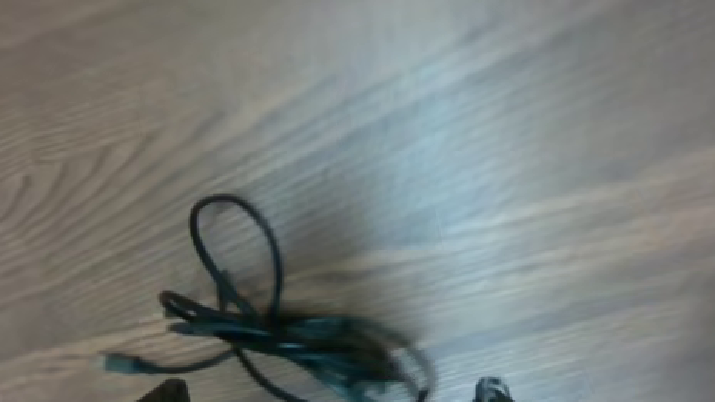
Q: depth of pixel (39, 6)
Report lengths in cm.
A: Pixel (39, 6) sits about 34.5 centimetres away.
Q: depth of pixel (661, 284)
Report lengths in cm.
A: Pixel (661, 284) sits about 32.9 centimetres away.
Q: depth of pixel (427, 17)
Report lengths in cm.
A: Pixel (427, 17) sits about 33.7 centimetres away.
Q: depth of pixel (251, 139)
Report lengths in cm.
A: Pixel (251, 139) sits about 33.9 centimetres away.
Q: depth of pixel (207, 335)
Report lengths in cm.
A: Pixel (207, 335) sits about 33.7 centimetres away.
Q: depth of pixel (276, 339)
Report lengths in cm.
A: Pixel (276, 339) sits about 33.4 centimetres away.
